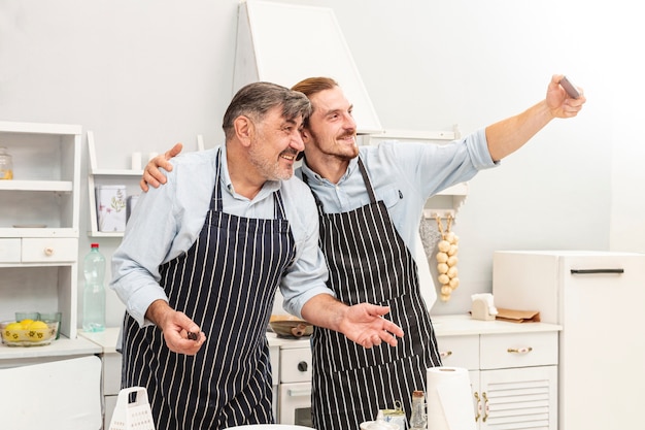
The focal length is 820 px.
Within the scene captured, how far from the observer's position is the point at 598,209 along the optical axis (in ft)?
14.8

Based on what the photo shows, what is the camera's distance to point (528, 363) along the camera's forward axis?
360 centimetres

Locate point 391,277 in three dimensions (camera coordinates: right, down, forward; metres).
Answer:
(0.20, 0.18, 2.35)

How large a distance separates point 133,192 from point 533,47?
2.25 metres

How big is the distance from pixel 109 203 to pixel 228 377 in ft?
4.84

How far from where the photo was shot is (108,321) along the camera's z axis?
352 cm

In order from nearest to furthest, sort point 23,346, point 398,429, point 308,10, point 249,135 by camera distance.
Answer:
point 398,429 < point 249,135 < point 23,346 < point 308,10

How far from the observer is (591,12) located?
176 inches

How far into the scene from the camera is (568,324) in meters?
3.67

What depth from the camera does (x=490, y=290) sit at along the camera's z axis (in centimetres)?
426

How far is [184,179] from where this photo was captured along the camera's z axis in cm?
210

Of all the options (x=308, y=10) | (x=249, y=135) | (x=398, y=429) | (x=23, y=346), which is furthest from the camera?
(x=308, y=10)

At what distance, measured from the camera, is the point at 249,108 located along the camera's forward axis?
7.00 feet

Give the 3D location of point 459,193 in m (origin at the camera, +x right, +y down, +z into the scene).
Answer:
(0.67, -0.11, 4.04)

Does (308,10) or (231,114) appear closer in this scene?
(231,114)

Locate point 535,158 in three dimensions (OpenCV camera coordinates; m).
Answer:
(1.13, -0.30, 4.36)

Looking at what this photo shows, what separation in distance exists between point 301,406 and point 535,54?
7.70ft

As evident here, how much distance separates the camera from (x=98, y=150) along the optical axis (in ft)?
11.3

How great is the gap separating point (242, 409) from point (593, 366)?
2153 millimetres

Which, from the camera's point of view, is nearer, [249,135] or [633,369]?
[249,135]

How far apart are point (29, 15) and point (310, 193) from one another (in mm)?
1745

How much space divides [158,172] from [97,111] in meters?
1.50

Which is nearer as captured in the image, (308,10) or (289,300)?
(289,300)
